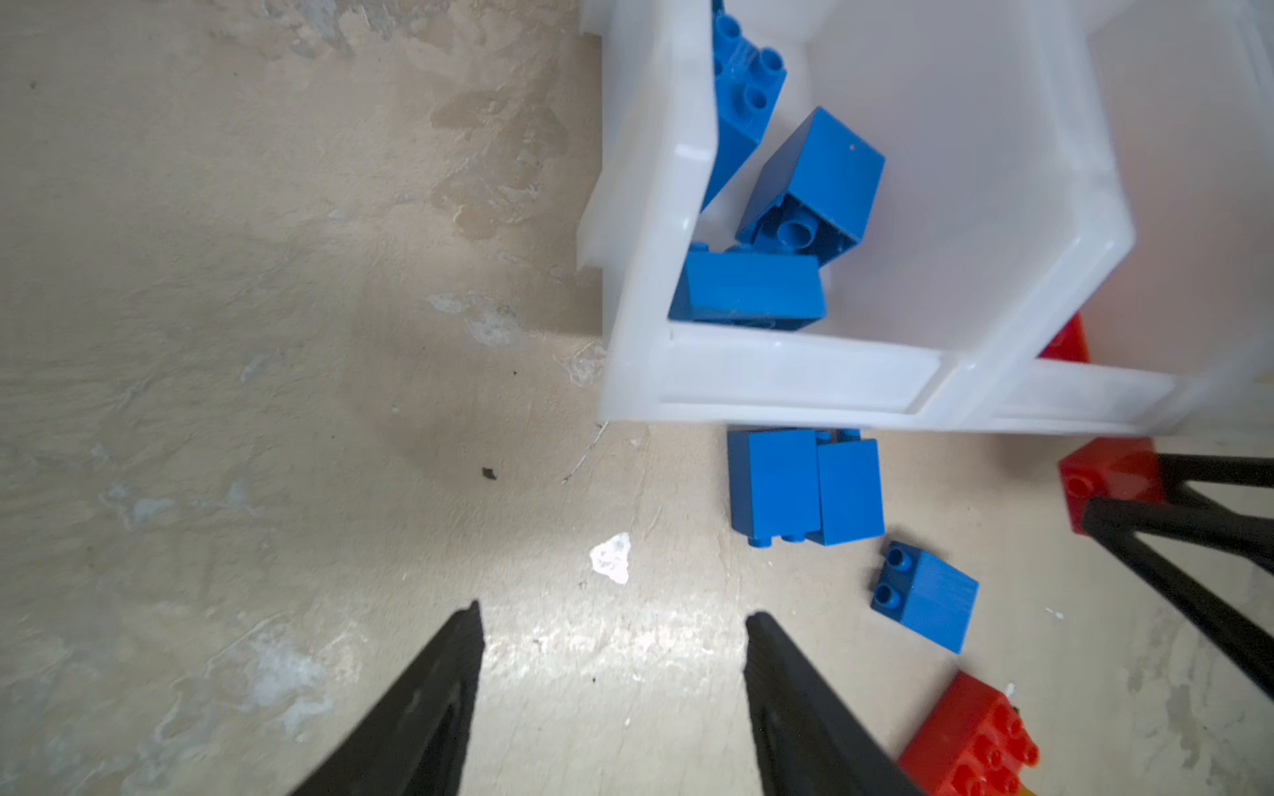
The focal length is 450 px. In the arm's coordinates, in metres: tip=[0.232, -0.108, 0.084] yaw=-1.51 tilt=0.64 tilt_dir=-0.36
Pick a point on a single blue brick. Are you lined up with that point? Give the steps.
Single blue brick: pixel (924, 596)
Going straight down, the gripper lands at: (555, 558)
Error right in the image ≈ 0.159 m
Error up in the image ≈ -0.023 m
Image right, in the arm's axes = (cos(yaw), sin(yaw)) = (cos(-1.51), sin(-1.51)) = (0.061, -0.998)
Image up, in the arm's axes = (-sin(yaw), cos(yaw)) = (0.998, 0.061)
Move = error right × image right + error up × image up = 0.159 × (0.061, -0.998) + (-0.023) × (0.998, 0.061) = (-0.013, -0.160) m
Target = tip + move = (0.232, -0.108) + (-0.013, -0.160) = (0.219, -0.268) m
Length of the move = √((-0.013)² + (-0.160)²) = 0.161 m
Lined up (within 0.02 m)? 0.161 ≥ 0.02, so no
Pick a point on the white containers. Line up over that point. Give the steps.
White containers: pixel (793, 375)
Going straight down, the gripper lands at: (555, 558)
Error right in the image ≈ 0.061 m
Error up in the image ≈ 0.057 m
Image right, in the arm's axes = (cos(yaw), sin(yaw)) = (cos(-1.51), sin(-1.51)) = (0.061, -0.998)
Image up, in the arm's axes = (-sin(yaw), cos(yaw)) = (0.998, 0.061)
Move = error right × image right + error up × image up = 0.061 × (0.061, -0.998) + 0.057 × (0.998, 0.061) = (0.061, -0.057) m
Target = tip + move = (0.232, -0.108) + (0.061, -0.057) = (0.293, -0.165) m
Length of the move = √(0.061² + (-0.057)²) = 0.083 m
Lined up to begin with (within 0.02 m)? 0.083 ≥ 0.02, so no
